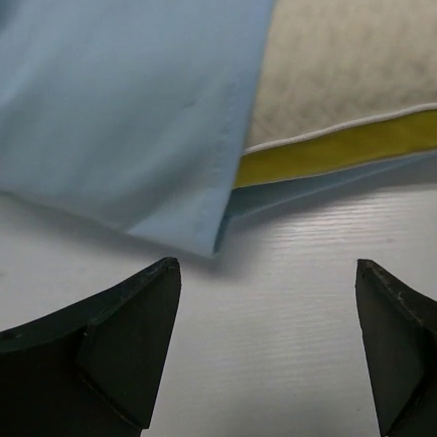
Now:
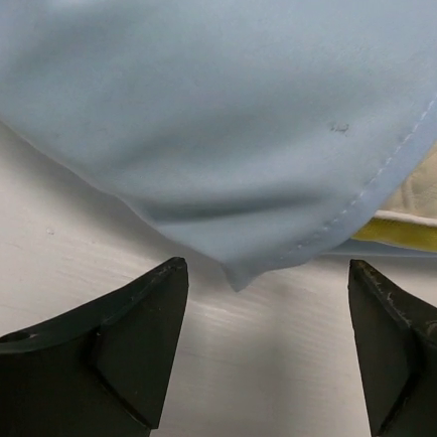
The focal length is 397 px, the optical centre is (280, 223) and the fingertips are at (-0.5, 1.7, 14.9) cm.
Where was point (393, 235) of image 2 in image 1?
[290, 164]
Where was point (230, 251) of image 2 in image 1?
[174, 232]
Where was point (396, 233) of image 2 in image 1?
[289, 161]
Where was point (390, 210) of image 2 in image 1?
[261, 143]
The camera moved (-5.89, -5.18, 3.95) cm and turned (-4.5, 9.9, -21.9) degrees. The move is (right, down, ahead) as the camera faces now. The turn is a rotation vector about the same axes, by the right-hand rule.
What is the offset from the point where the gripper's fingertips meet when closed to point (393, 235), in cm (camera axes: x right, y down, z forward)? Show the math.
Match in image 1: (290, 164)
Lens distortion: small
Corrected for the turn = (290, 164) rotated by (4.5, -9.9, 21.9) degrees = (250, 127)
Parallax in x = 250 − 393 = -143 px
Pixels from centre = 250 − 280 = -30 px
Depth = (focal length × move right − pixels from centre × move ahead) ÷ parallax = (397 × (-5.89) − (-30) × 3.95) ÷ (-143) = (-2338.33 − (-118.5)) ÷ (-143) = -2219.83 ÷ (-143) = 15.5 cm
Right of the camera = (x − centre x) × depth ÷ focal length = (393 − 280) × 15.5 ÷ 397 = 4.4 cm
Down from the camera = (y − centre y) × depth ÷ focal length = (235 − 223) × 15.5 ÷ 397 = 0.5 cm
From the fingertips = (right, down, depth) − fingertips = (4.4, 0.5, 15.5) − (-0.5, 1.7, 14.9) = (4.9, -1.2, 0.6) cm
Between the fingers? maybe
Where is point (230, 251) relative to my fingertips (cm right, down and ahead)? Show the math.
Match in image 1: (174, 232)
Lens distortion: small
Corrected for the turn = (174, 232) rotated by (4.5, -9.9, 21.9) degrees = (108, 144)
Parallax in x = 108 − 230 = -122 px
Pixels from centre = 108 − 280 = -172 px
Depth = (focal length × move right − pixels from centre × move ahead) ÷ parallax = (397 × (-5.89) − (-172) × 3.95) ÷ (-122) = (-2338.33 − (-679.4)) ÷ (-122) = -1658.93 ÷ (-122) = 13.6 cm
Right of the camera = (x − centre x) × depth ÷ focal length = (230 − 280) × 13.6 ÷ 397 = -1.7 cm
Down from the camera = (y − centre y) × depth ÷ focal length = (251 − 223) × 13.6 ÷ 397 = 1.0 cm
From the fingertips = (right, down, depth) − fingertips = (-1.7, 1.0, 13.6) − (-0.5, 1.7, 14.9) = (-1.2, -0.7, -1.3) cm
Between the fingers? maybe
